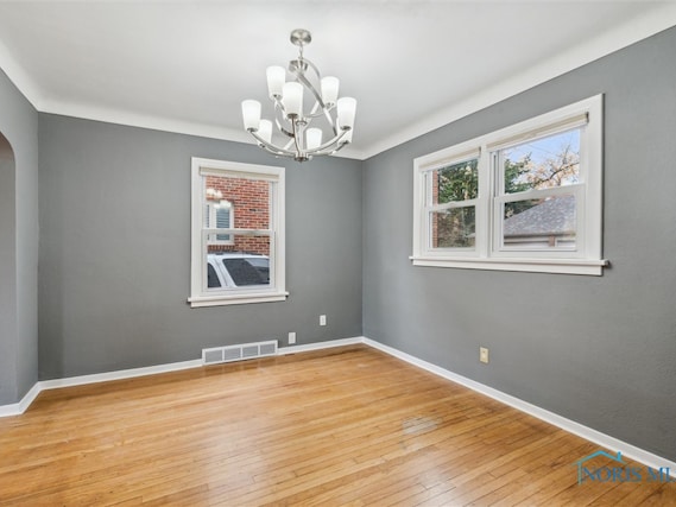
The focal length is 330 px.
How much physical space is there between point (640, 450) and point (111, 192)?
14.6 feet

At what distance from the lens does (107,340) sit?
306cm

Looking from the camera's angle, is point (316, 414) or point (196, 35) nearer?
point (196, 35)

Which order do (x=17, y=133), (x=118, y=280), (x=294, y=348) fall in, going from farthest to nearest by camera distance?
(x=294, y=348) > (x=118, y=280) > (x=17, y=133)

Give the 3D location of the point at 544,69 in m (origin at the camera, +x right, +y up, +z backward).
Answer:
(1.49, 1.33, -2.46)

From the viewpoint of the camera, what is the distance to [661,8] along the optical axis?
6.23 ft

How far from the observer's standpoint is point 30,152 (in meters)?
2.63

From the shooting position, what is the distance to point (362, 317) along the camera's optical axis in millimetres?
4493

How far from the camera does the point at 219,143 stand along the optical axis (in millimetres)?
3573

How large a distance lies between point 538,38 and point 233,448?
3.24m

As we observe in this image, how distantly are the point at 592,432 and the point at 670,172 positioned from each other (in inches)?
65.4

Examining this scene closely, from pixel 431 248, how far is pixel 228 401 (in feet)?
8.02

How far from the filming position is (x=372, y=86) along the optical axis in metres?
2.71

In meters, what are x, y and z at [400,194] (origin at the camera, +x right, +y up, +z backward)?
(0.72, 0.69, -3.85)

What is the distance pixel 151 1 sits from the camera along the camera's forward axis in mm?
1748

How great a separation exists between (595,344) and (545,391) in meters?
0.52

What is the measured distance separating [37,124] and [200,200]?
1.47 metres

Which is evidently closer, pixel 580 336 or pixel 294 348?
pixel 580 336

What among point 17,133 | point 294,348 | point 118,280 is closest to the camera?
point 17,133

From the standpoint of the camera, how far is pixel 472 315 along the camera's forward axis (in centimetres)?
304

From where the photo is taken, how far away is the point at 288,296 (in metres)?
3.96

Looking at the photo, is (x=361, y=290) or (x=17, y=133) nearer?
(x=17, y=133)

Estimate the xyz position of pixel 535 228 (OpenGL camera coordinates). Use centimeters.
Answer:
(152, 19, -263)
